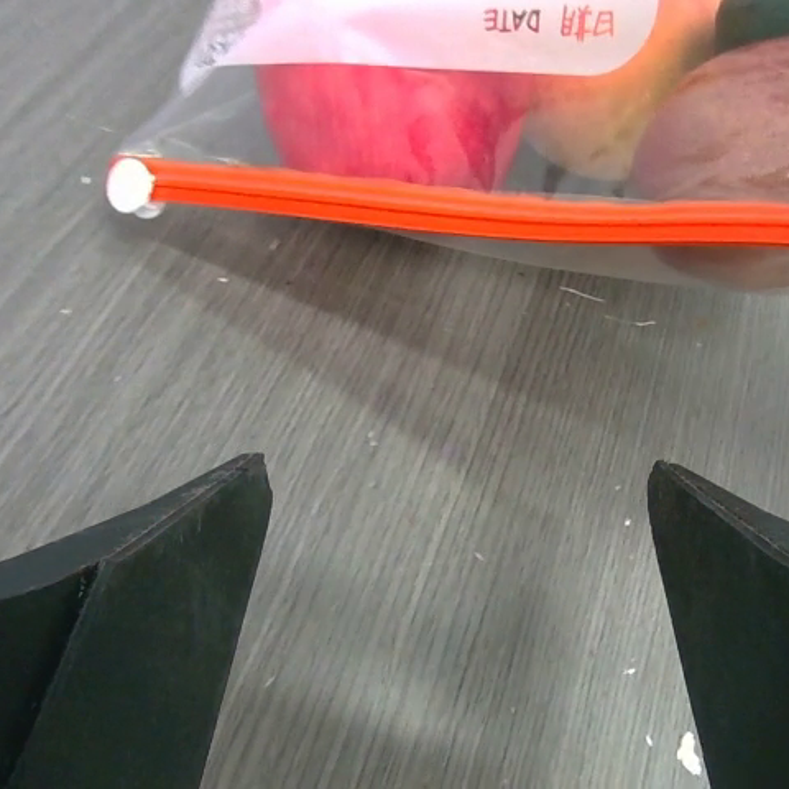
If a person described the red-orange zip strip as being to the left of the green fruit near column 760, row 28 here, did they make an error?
no
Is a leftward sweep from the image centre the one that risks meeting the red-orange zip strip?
yes
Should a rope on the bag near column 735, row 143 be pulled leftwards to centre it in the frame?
yes
